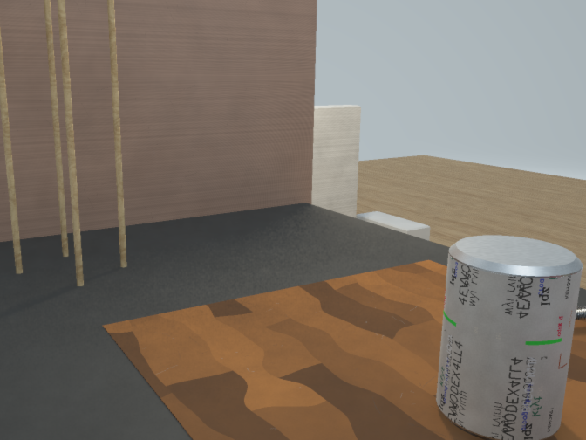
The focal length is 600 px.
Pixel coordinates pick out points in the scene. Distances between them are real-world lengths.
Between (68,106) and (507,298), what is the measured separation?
425mm

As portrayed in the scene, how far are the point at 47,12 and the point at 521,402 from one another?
23.02 inches

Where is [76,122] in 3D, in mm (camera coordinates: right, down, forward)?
(-286, -128, 777)

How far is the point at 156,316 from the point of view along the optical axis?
1.747ft

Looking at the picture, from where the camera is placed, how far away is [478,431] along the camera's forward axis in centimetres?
36.4

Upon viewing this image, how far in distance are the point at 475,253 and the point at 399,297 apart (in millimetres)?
242

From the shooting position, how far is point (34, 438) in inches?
13.82

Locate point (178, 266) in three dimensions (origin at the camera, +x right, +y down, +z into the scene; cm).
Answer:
(-13.0, 5.3, 67.3)

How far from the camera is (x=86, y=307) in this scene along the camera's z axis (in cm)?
54.9

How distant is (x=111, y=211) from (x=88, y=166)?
0.072 m

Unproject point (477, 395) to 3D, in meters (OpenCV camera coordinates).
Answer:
(0.108, 0.103, 0.361)

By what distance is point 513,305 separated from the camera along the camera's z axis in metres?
0.341

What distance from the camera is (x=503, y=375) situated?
1.151 ft

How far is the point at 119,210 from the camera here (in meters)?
0.650

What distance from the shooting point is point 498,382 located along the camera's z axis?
13.89 inches

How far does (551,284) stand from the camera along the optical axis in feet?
1.106

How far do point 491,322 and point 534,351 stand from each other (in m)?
0.028

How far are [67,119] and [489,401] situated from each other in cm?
43.7
